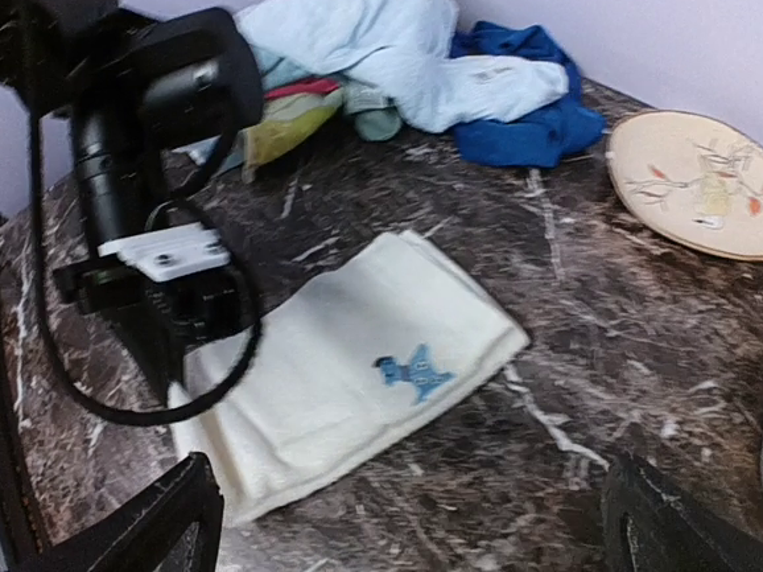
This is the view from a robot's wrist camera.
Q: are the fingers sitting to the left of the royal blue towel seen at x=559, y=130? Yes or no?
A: yes
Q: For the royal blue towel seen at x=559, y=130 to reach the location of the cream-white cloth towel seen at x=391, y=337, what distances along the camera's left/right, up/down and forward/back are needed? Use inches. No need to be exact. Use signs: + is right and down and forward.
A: [-6, +6, -3]
